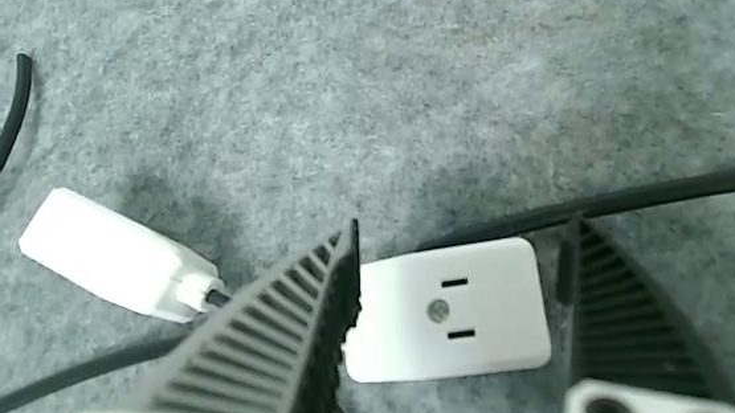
**Question:** What is the distance between the camera and the white outlet socket seen at (454, 311)?
**Answer:** 140 mm.

**Question:** I'm curious how long the white plug seen at (93, 245) is.
**Answer:** 55 mm.

